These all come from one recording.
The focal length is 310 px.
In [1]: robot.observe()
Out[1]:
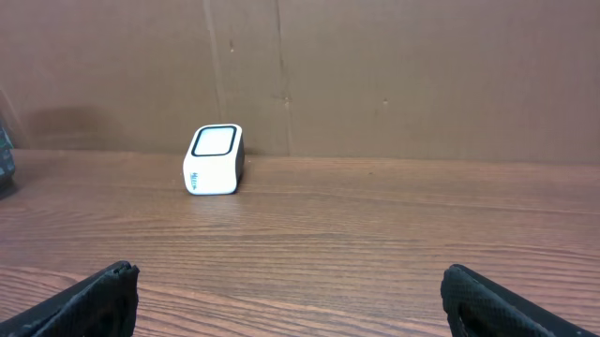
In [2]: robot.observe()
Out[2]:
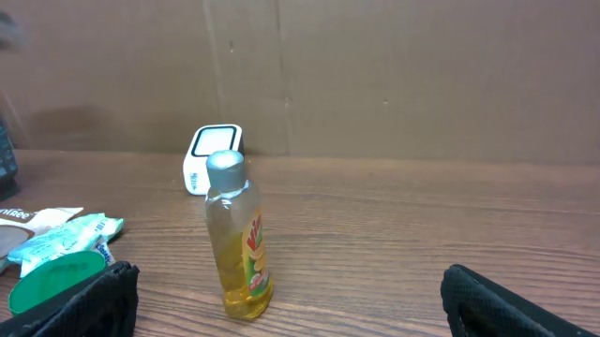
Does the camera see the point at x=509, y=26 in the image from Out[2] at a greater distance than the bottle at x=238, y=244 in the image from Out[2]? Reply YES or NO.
YES.

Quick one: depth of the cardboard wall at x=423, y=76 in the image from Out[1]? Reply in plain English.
Looks like 54 centimetres.

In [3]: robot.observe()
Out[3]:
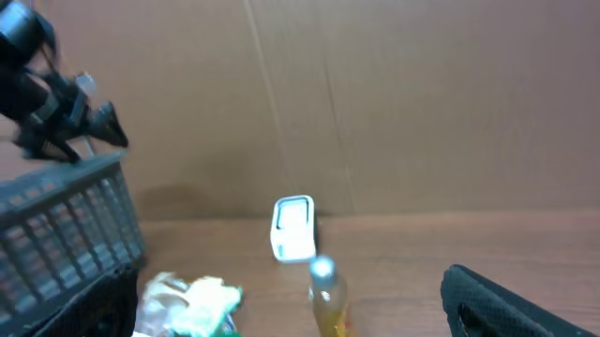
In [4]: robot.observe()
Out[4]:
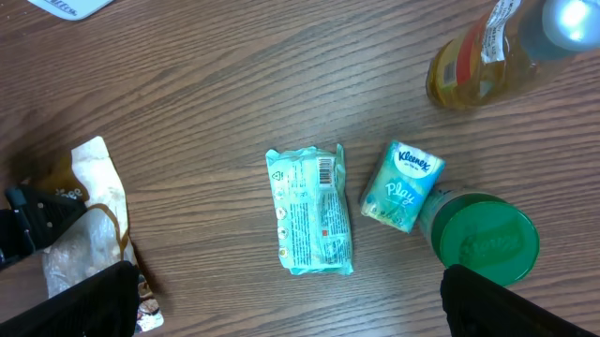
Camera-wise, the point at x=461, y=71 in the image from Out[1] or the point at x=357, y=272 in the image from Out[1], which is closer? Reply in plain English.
Closer: the point at x=357, y=272 in the image from Out[1]

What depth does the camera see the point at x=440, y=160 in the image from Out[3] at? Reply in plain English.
Roughly 63 centimetres from the viewpoint.

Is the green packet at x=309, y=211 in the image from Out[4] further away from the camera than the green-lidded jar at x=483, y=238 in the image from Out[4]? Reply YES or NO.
YES.

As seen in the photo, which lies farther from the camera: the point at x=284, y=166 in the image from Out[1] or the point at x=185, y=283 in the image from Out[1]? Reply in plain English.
The point at x=284, y=166 in the image from Out[1] is more distant.

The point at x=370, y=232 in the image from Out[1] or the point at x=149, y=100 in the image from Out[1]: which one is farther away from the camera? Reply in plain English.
the point at x=149, y=100 in the image from Out[1]

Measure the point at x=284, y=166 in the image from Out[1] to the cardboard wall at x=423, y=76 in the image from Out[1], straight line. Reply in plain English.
It comes to 31 centimetres.

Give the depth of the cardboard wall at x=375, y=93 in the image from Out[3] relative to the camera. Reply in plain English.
62 centimetres or so.

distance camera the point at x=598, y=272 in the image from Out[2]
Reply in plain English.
32 centimetres.

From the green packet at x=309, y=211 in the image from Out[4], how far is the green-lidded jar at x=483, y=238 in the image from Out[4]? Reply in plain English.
Close to 14 centimetres.

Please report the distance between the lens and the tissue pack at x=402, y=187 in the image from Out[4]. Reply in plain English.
It's roughly 27 centimetres from the lens.

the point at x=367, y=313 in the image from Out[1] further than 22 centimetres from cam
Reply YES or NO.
YES.

